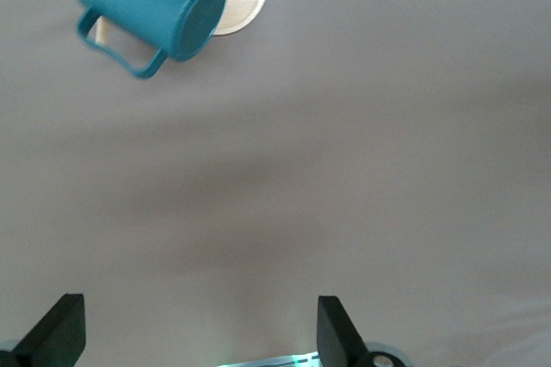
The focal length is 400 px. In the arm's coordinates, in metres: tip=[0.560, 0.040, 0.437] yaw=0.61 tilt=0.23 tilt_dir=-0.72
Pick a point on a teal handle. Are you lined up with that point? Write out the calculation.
Teal handle: at (88, 19)
Going straight down, the gripper lands at: (203, 104)
Gap right in the image: about -0.098 m
Gap up in the image: about 0.117 m
Image right, in the arm's axes = (cos(yaw), sin(yaw)) = (cos(0.61), sin(0.61)) = (0.820, 0.573)
Image up, in the arm's axes = (-sin(yaw), cos(yaw)) = (-0.573, 0.820)
Move = gap right * image right + gap up * image up = -0.098 * (0.820, 0.573) + 0.117 * (-0.573, 0.820) = (-0.147, 0.040) m
Goal = tip + move = (0.560, 0.040) + (-0.147, 0.040) = (0.413, 0.080) m
Distance to move = sqrt((-0.147)^2 + 0.040^2) = 0.152 m
Lined up (within 0.02 m)? 0.152 >= 0.02, so no
